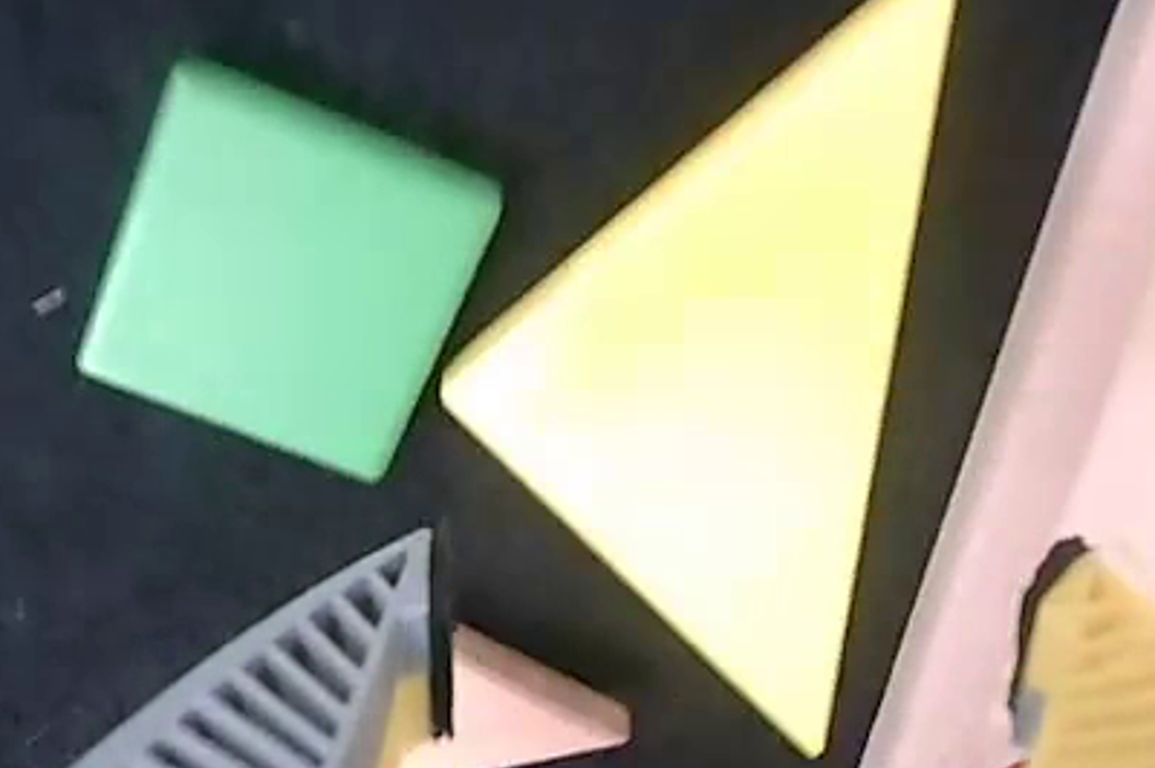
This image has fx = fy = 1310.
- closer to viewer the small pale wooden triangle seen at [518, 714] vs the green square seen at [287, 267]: the green square
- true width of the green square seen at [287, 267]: 0.035 m
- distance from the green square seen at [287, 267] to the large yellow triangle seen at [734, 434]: 0.053 m
